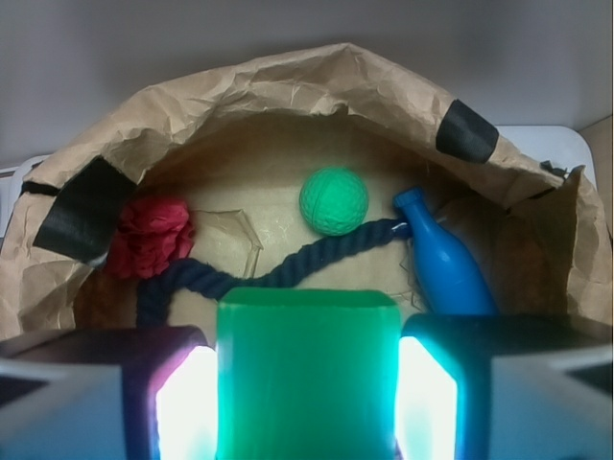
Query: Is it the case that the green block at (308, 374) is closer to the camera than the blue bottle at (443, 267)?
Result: yes
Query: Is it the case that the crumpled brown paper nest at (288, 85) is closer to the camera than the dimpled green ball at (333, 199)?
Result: yes
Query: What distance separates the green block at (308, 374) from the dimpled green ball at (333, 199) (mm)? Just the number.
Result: 120
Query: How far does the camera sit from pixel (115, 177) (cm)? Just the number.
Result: 11.8
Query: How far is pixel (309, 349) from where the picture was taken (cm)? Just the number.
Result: 6.7
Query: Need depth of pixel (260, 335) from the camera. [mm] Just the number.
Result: 68
